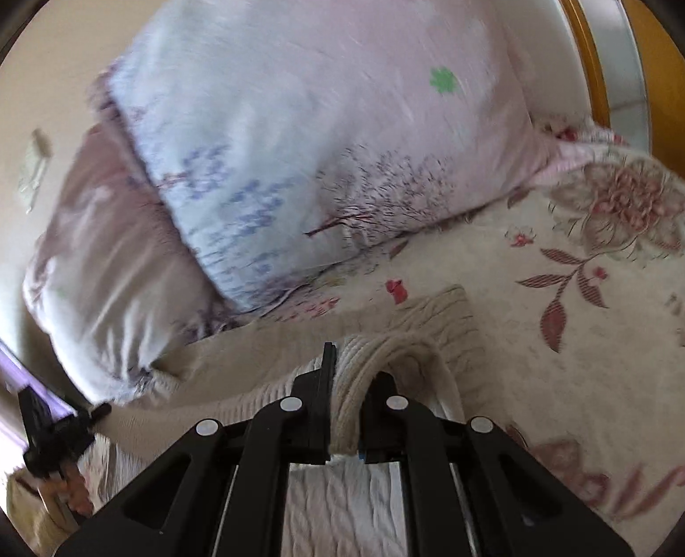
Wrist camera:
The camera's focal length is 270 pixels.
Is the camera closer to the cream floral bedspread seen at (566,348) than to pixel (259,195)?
yes
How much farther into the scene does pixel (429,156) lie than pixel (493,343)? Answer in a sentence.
Pixel (429,156) is 4.2 centimeters farther back.
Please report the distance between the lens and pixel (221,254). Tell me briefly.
26.2 centimeters from the camera.
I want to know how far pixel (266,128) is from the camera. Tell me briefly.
18.7 centimeters.
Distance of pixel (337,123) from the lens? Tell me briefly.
Maybe 18.3 centimeters.
